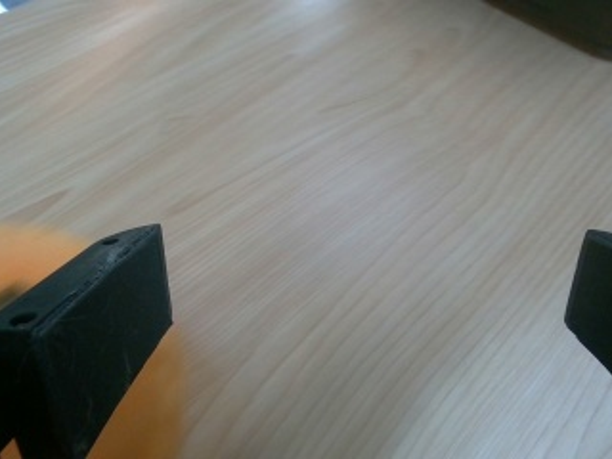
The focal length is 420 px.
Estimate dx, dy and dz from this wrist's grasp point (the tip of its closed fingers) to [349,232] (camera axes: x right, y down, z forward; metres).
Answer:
(0.008, -0.006, 0.115)

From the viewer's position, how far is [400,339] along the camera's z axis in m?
0.197

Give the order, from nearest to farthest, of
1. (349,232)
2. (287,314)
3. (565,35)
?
(287,314) < (349,232) < (565,35)

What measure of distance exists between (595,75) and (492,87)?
0.266 ft

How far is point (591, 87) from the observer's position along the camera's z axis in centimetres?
28.4

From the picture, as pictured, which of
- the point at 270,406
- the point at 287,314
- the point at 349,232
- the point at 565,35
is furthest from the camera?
the point at 565,35

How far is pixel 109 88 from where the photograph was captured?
292 mm

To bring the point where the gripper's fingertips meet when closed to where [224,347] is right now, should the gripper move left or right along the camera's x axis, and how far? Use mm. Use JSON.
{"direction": "left", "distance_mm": 54}

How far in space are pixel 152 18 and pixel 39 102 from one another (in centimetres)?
11.0

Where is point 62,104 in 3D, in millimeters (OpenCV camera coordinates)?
(-163, -84, 285)

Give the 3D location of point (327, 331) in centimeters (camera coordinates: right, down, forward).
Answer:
(1.1, 4.9, 20.0)

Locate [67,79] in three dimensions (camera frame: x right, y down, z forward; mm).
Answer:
(-166, -105, 298)

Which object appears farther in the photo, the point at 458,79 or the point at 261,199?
the point at 458,79

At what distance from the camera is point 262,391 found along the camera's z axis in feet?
0.615

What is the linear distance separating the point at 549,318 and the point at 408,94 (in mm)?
169

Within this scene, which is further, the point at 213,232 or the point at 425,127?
the point at 425,127

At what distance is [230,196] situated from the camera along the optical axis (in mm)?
243

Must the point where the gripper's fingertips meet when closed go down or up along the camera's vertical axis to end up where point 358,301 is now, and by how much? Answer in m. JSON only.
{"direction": "down", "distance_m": 0.028}

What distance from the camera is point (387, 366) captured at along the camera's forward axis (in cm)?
19.1

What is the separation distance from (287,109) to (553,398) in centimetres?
22.2

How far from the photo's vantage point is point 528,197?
23.7 cm

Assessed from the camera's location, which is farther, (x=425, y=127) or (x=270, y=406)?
(x=425, y=127)

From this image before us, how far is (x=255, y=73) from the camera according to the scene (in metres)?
0.296

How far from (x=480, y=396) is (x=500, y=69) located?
9.09 inches

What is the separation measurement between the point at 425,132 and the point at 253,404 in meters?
0.189

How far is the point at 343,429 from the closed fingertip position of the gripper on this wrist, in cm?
10.3

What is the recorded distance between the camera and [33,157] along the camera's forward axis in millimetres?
262
